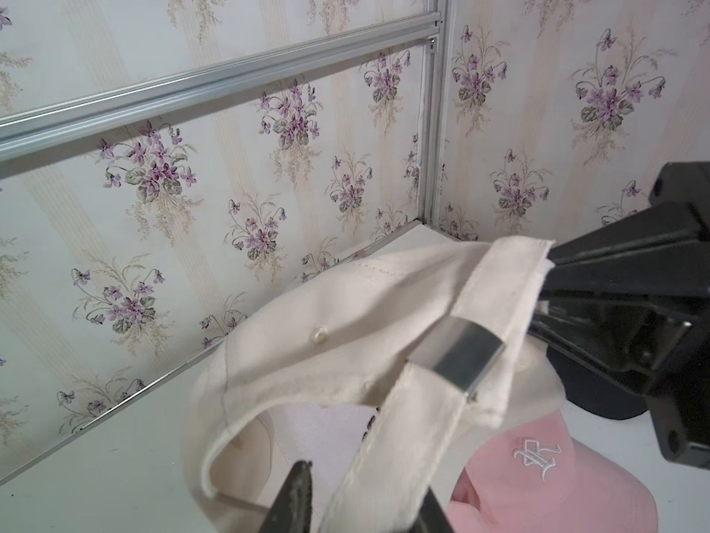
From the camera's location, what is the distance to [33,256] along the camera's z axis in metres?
0.437

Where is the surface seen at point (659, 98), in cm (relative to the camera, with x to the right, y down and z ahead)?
(43.2, -22.1, 49.7)

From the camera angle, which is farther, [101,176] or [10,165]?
[101,176]

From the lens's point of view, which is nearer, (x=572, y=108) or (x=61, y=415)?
(x=61, y=415)

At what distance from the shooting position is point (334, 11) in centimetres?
56.1

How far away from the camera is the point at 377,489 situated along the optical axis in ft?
0.239

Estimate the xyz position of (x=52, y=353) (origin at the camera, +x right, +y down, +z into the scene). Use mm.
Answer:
(-430, 117, 488)

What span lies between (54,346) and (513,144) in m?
0.828

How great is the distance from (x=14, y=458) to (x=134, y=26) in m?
0.586

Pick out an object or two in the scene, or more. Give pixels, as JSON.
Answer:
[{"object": "metal buckle", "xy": [460, 356]}]

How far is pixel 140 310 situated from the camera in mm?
549

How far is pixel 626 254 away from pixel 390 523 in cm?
12.1

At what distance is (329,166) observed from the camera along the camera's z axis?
0.686 m

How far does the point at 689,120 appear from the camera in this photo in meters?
0.483

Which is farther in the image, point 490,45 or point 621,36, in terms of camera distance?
point 490,45

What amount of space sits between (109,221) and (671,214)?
22.66 inches

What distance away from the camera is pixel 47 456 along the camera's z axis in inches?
20.01

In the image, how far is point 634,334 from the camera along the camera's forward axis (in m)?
0.136
